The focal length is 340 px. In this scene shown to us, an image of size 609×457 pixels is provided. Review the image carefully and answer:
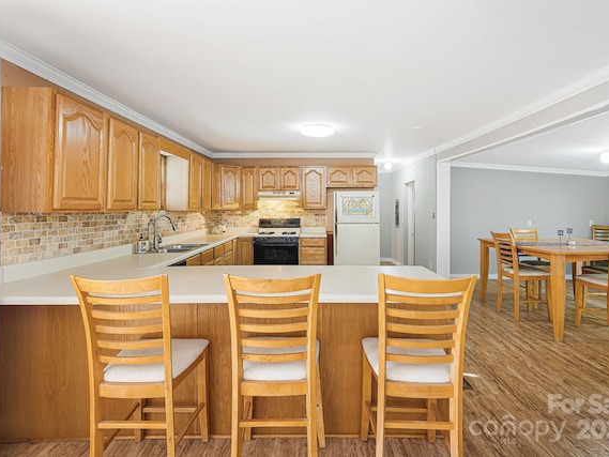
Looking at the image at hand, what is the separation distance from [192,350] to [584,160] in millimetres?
6602

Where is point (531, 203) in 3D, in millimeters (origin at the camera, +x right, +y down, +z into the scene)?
(4378, -473, 6433)

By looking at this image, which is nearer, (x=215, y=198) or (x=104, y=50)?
(x=104, y=50)

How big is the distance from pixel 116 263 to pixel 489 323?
3.89m

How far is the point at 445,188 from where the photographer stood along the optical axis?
521cm

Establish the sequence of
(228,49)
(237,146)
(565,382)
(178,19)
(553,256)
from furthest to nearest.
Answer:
(237,146), (553,256), (565,382), (228,49), (178,19)

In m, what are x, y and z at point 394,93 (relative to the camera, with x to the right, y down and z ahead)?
(0.75, -1.12, 2.82)

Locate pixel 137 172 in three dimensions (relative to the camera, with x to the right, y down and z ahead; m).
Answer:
(-1.35, -0.45, 2.81)

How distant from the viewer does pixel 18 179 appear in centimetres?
202

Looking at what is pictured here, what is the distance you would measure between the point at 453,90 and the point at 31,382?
346cm

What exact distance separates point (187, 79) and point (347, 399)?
248 cm

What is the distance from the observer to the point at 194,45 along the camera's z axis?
205cm

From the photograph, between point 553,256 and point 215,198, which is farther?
point 215,198

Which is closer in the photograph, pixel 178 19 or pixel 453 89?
pixel 178 19

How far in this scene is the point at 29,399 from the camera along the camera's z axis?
1.97m

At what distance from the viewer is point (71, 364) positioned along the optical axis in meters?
1.96

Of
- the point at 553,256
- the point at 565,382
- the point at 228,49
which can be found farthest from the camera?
the point at 553,256

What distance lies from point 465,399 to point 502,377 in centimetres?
53

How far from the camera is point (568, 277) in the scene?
6180mm

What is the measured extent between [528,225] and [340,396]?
614 centimetres

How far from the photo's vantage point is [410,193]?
6949 mm

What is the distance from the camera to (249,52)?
214 centimetres

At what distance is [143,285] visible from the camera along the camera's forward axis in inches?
57.9
